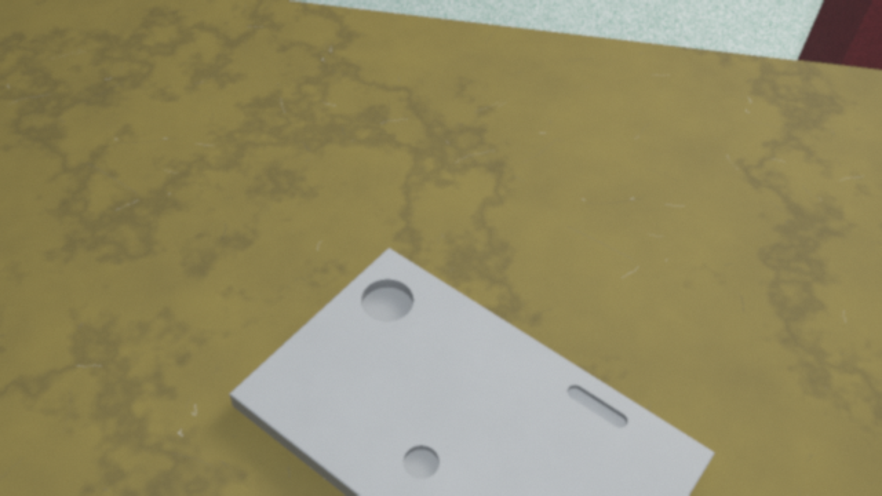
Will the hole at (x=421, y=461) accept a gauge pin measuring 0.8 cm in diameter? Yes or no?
yes
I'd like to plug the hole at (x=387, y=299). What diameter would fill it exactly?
2.7 cm
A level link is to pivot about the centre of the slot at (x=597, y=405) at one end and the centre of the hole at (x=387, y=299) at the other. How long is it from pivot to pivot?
11.5 cm
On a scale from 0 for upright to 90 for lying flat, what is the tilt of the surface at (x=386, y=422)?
90 deg
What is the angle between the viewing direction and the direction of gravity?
41 deg
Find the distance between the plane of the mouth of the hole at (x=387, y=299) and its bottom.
0.7 cm
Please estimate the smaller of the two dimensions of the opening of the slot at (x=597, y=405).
0.8 cm
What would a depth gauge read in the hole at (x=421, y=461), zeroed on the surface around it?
0.4 cm
